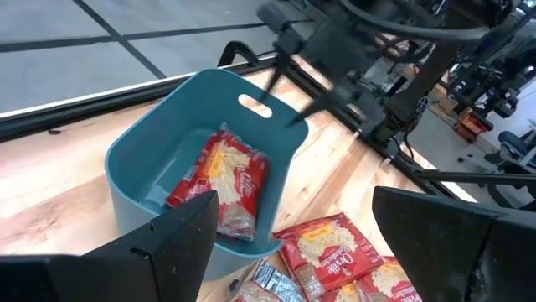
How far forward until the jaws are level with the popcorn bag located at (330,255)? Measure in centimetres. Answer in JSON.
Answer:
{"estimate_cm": 22.8}
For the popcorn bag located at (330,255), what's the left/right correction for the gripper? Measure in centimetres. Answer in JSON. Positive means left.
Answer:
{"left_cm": -7.7}
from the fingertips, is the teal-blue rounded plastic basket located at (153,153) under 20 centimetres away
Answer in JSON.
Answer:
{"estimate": false}
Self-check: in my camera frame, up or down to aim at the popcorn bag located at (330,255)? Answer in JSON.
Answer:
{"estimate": "down"}
